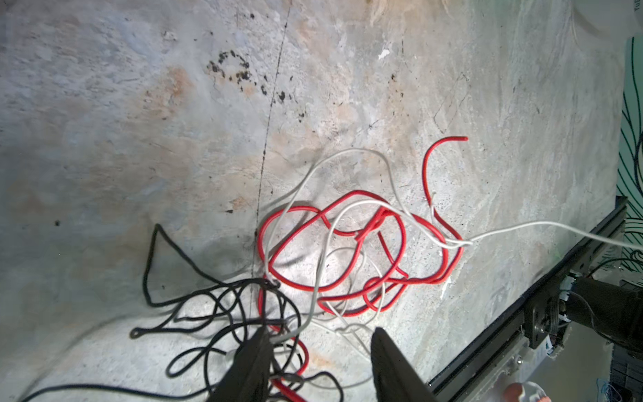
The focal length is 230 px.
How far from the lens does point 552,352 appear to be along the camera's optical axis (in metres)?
0.362

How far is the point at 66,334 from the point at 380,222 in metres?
0.185

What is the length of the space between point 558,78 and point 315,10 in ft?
1.107

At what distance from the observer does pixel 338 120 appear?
6.20 inches

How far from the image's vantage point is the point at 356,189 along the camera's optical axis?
17.0 cm

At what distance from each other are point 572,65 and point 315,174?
15.42 inches

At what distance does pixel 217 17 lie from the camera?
120 mm

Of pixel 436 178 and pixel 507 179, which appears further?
pixel 507 179

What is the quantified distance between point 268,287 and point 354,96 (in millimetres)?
132

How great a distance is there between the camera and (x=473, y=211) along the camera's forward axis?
0.239 m

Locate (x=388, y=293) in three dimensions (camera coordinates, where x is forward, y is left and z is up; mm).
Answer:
(195, -56, -73)

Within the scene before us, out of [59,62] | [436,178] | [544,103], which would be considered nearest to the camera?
[59,62]

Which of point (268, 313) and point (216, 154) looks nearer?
point (216, 154)

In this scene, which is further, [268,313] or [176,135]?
[268,313]

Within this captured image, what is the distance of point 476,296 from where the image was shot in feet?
0.844

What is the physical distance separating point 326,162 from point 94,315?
0.142m

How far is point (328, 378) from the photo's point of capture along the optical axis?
0.571 feet

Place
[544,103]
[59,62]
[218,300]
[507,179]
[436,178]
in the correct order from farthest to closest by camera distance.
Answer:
[544,103] → [507,179] → [436,178] → [218,300] → [59,62]

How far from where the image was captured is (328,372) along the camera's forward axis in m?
0.173

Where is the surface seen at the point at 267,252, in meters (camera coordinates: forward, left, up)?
(0.143, 0.034, -0.030)

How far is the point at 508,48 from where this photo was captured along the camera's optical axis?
0.239 metres

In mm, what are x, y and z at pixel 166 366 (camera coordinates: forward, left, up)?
(123, 84, -84)

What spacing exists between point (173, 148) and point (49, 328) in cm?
9.2
